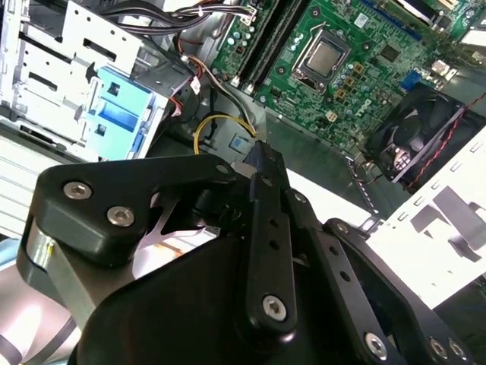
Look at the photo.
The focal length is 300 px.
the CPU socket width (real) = 1.8 inches
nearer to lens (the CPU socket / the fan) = the fan
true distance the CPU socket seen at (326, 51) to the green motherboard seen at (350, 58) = 1.3 inches
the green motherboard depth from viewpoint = 14.6 inches
